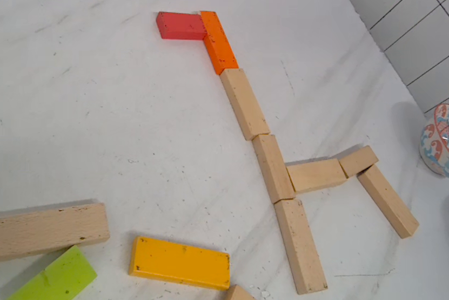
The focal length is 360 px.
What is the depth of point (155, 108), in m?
0.397
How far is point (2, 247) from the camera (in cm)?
26.6
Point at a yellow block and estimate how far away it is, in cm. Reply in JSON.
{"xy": [167, 261], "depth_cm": 31.2}
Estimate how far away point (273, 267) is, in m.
0.369
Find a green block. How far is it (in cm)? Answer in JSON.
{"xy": [41, 298], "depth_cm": 26.2}
